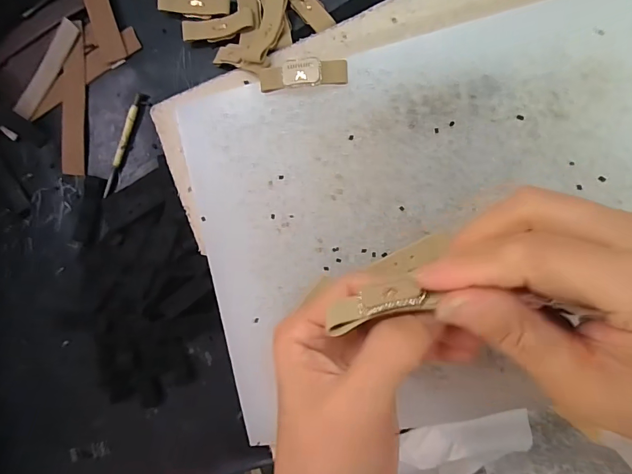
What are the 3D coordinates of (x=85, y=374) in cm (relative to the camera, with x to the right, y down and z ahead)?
(-20.9, 12.3, 36.5)

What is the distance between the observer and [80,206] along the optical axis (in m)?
0.35

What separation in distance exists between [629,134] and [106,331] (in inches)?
16.34

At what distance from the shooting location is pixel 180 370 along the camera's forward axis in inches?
13.93

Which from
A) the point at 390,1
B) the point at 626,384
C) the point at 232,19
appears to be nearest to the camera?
the point at 626,384

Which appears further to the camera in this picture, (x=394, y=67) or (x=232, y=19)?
(x=232, y=19)

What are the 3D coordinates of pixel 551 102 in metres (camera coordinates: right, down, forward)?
(0.146, -0.084, 0.230)

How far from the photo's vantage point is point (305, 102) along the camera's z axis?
25.9 cm

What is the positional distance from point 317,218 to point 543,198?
6.15 inches

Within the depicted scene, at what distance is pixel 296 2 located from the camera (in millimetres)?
291

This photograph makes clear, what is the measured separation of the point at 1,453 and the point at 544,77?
22.59 inches

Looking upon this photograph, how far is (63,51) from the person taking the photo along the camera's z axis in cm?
33.0

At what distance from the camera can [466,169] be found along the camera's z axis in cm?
24.4

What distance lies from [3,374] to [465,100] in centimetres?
46.8

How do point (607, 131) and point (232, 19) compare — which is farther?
point (232, 19)

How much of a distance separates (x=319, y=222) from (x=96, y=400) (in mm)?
274

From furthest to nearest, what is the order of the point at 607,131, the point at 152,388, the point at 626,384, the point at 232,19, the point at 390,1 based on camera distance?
the point at 152,388
the point at 232,19
the point at 390,1
the point at 607,131
the point at 626,384

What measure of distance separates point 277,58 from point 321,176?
9.7cm

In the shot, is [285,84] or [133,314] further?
[133,314]

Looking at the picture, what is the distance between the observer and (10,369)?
380 millimetres

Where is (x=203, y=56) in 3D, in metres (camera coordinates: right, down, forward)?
(-0.094, -0.151, 0.316)

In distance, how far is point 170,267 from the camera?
1.040ft

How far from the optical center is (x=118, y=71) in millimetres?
328
